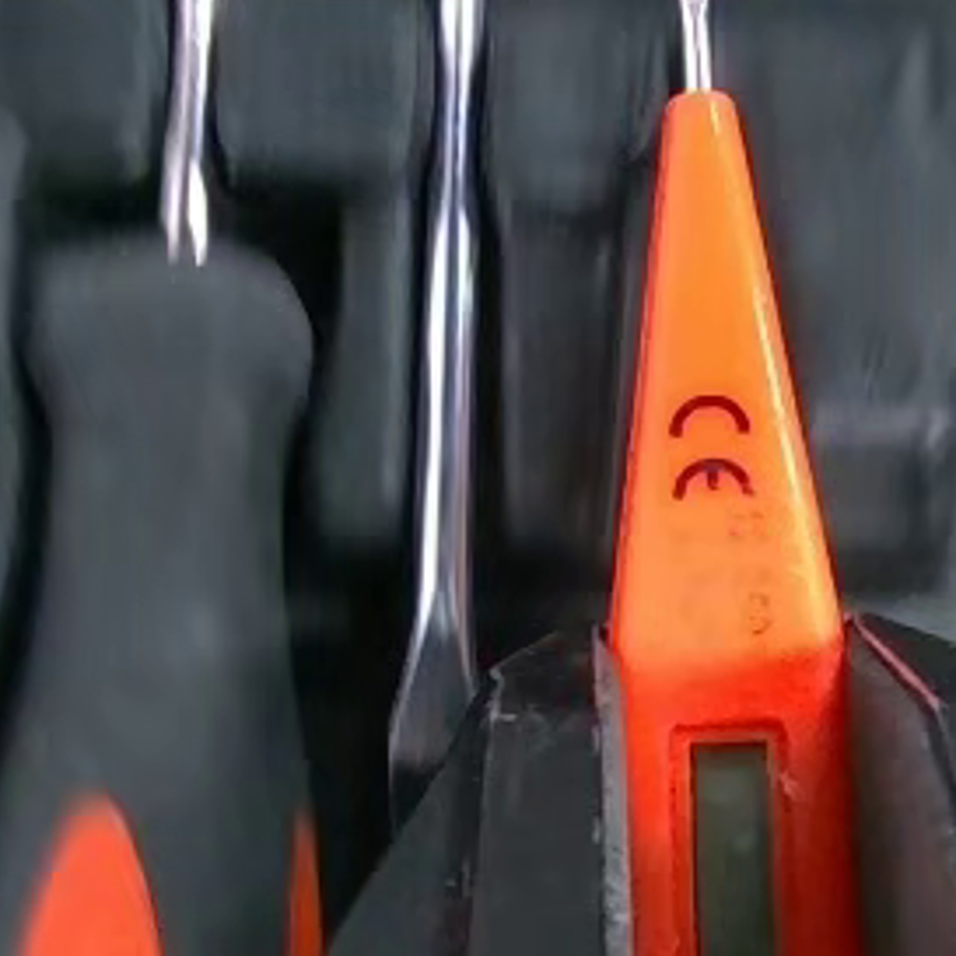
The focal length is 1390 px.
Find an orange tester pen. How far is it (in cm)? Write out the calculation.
Position in the image: (709, 506)
Endpoints: (614, 661), (845, 656)
Apparent size = sqrt((845 - 614)^2 + (661 - 656)^2) = 231 px
Actual size: about 1.6 cm
Distance = focal length * actual size / apparent size = 1390 * 1.6 / 231 = 9.6 cm
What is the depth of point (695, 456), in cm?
10.0
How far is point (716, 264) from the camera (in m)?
0.105
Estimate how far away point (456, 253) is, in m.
0.119
